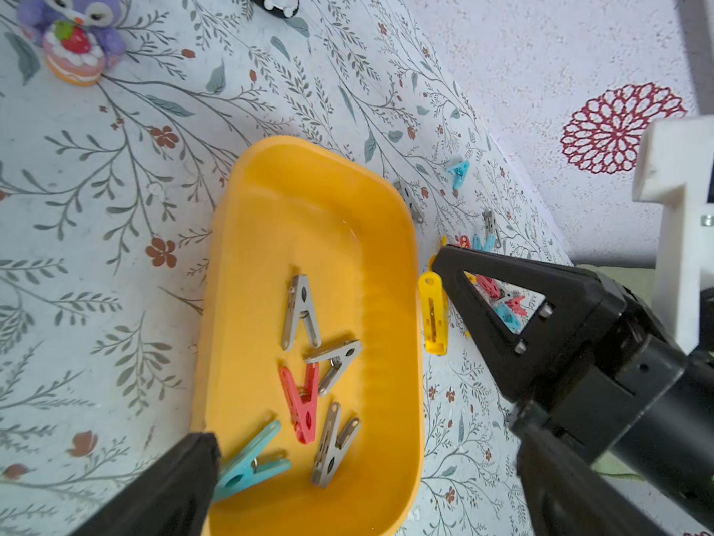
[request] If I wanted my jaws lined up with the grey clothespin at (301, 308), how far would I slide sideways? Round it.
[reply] Close to 6 centimetres to the left.
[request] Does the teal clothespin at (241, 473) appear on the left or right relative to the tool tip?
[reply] Going by the photo, left.
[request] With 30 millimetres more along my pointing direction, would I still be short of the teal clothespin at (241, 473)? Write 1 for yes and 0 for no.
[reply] 1
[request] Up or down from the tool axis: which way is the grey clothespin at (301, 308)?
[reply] In the end effector's frame, pointing straight at the grey clothespin at (301, 308) requires the gripper to move down.
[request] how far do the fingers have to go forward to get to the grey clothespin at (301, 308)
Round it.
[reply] Looks like 15 centimetres.
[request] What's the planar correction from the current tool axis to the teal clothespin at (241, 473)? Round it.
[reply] Shift 9 centimetres to the left and 12 centimetres down.
